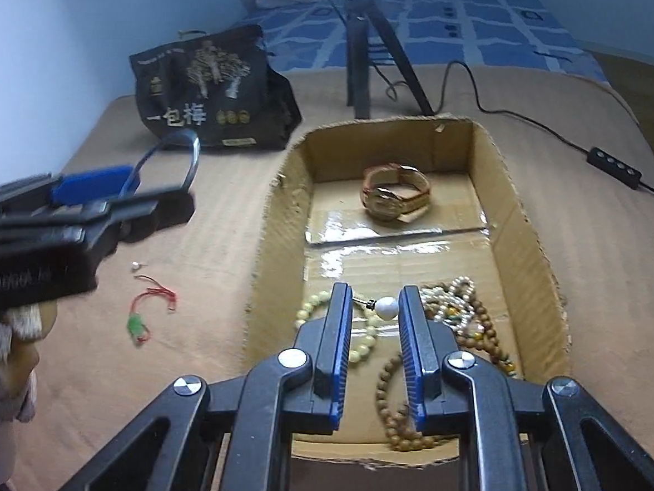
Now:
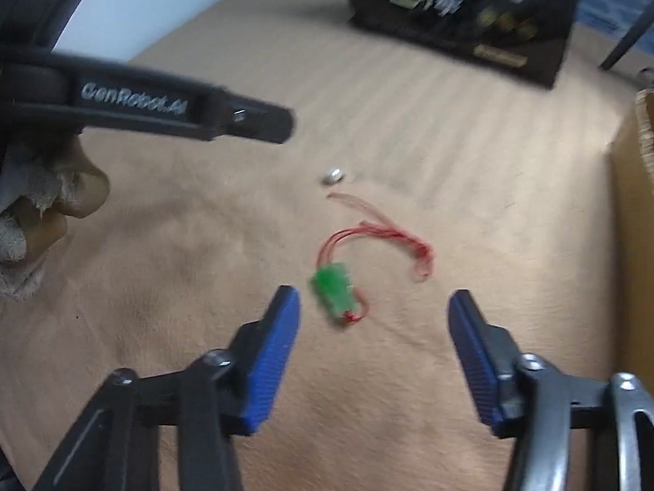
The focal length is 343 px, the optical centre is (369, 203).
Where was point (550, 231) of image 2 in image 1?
[248, 263]
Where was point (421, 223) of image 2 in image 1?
[174, 280]
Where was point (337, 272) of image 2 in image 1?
[136, 318]
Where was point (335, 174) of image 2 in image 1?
[136, 265]
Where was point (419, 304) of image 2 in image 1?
[172, 326]
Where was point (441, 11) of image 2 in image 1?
[197, 123]
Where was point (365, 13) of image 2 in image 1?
[162, 137]
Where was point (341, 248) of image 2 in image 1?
[138, 305]
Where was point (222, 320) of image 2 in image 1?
[95, 357]
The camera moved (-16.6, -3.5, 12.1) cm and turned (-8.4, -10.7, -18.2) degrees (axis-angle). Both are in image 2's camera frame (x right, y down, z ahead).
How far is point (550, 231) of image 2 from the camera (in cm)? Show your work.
Same point in image 1: (248, 263)
Lens distortion: too large to triangulate
Depth ≈ 18.5 cm
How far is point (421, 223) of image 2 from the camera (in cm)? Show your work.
Same point in image 1: (174, 280)
Lens distortion: too large to triangulate
Depth ≈ 19.4 cm
